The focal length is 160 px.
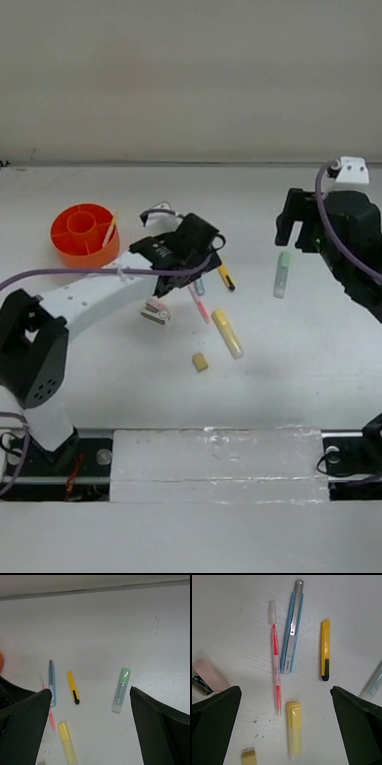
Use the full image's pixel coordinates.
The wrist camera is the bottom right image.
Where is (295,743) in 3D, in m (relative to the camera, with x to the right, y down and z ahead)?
(0.016, 0.134, 0.279)

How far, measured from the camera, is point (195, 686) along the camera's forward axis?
0.659 feet

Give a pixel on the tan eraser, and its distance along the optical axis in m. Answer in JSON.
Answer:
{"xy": [249, 758], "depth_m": 0.254}

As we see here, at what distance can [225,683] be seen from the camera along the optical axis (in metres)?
0.22

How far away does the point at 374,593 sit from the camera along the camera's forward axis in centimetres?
26.8

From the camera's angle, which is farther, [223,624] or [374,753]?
[223,624]

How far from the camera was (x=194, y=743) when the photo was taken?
82mm

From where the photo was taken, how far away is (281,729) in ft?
0.90

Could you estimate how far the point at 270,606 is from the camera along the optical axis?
0.23 m

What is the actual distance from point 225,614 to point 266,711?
0.16 metres

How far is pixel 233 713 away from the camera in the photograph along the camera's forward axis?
135 millimetres

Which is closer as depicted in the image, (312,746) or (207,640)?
(207,640)

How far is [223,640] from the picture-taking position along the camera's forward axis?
219 millimetres

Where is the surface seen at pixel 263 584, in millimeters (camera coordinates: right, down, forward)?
(-33, -120, 218)

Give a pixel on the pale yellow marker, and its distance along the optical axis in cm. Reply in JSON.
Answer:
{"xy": [294, 729], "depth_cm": 26.7}

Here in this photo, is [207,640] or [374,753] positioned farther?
[207,640]

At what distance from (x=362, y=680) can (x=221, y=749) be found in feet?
0.90

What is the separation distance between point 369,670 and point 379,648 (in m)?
0.05

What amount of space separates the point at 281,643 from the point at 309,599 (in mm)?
80

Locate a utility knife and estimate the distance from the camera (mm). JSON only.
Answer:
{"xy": [293, 634], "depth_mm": 235}

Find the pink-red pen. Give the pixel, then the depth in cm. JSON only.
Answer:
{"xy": [276, 665], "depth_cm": 23.9}
